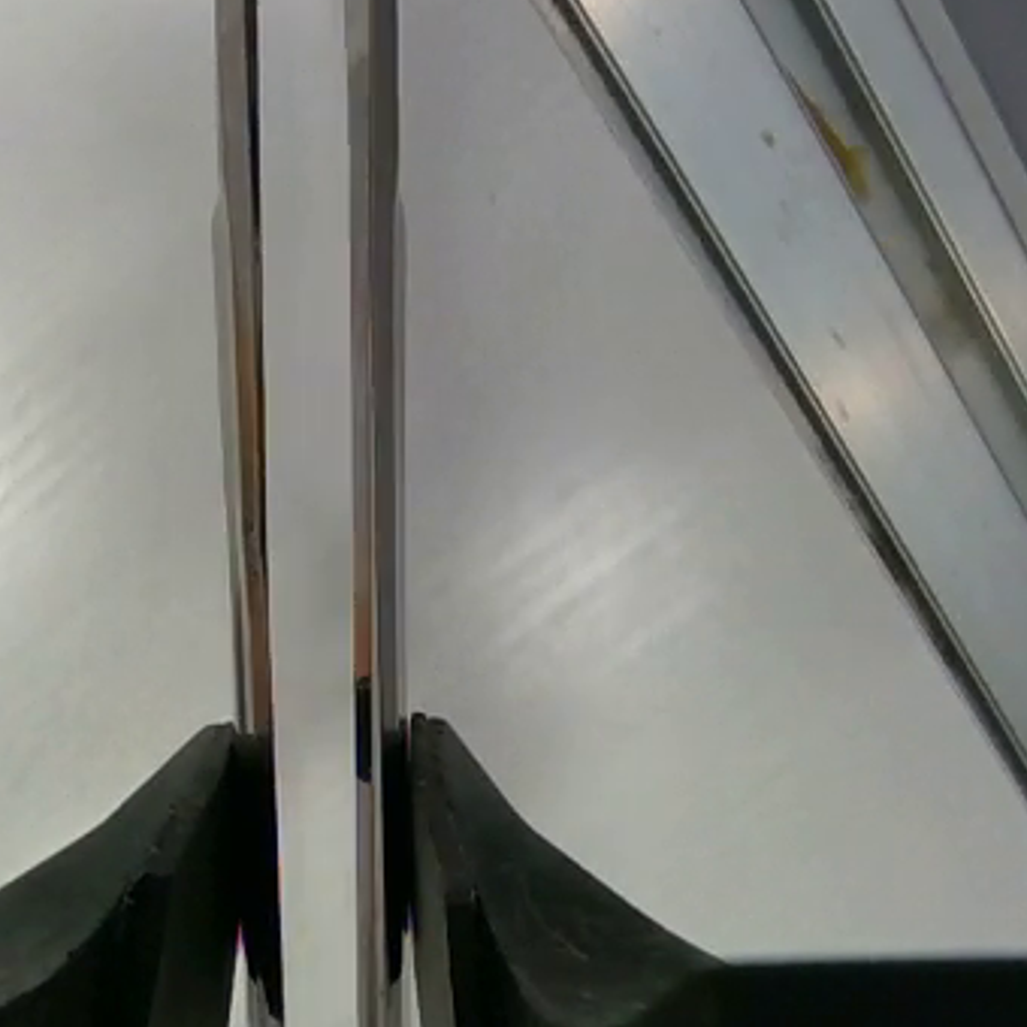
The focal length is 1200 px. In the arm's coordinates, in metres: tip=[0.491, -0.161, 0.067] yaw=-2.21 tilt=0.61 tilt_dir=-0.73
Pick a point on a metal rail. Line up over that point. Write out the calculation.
Metal rail: pixel (907, 370)
Spot straight below the gripper: (324, 706)
Error right in the picture ≈ 0.090 m
Error up in the picture ≈ 0.041 m
Picture right, in the arm's axes = (cos(yaw), sin(yaw)) = (cos(-2.21), sin(-2.21)) = (-0.597, -0.803)
Picture up, in the arm's axes = (-sin(yaw), cos(yaw)) = (0.803, -0.597)
Move = error right * picture right + error up * picture up = 0.090 * (-0.597, -0.803) + 0.041 * (0.803, -0.597) = (-0.021, -0.097) m
Goal = tip + move = (0.491, -0.161) + (-0.021, -0.097) = (0.470, -0.258) m
Length of the move = sqrt((-0.021)^2 + (-0.097)^2) = 0.099 m
Already lined up (within 0.02 m)? 0.099 >= 0.02, so no
